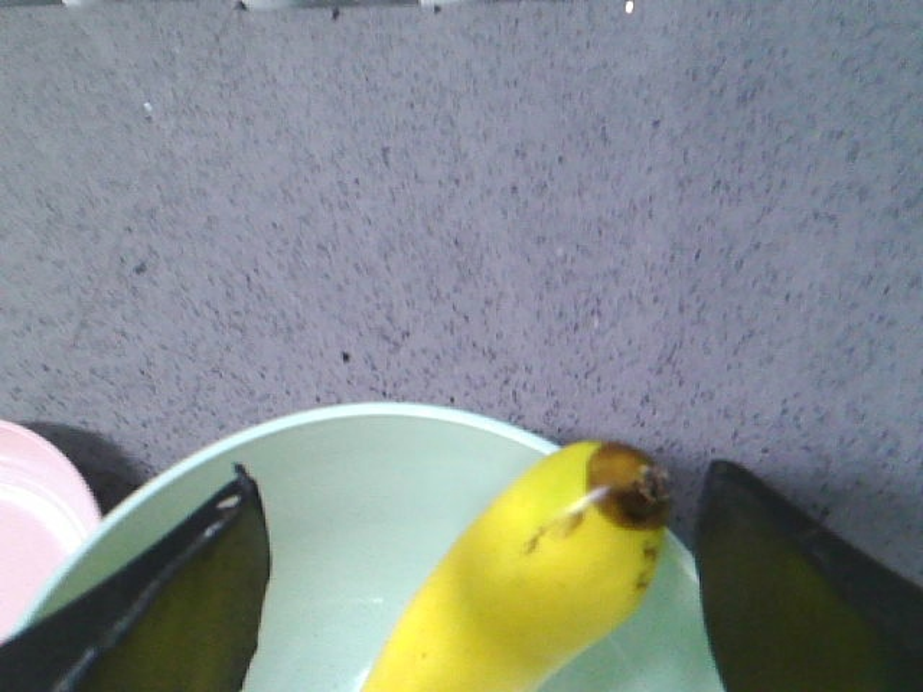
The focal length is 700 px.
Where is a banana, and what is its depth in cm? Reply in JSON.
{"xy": [550, 570], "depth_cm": 14.6}
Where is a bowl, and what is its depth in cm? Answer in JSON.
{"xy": [369, 486], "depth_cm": 21.1}
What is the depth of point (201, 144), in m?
0.401
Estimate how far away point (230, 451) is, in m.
0.194
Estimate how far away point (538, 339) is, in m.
0.302
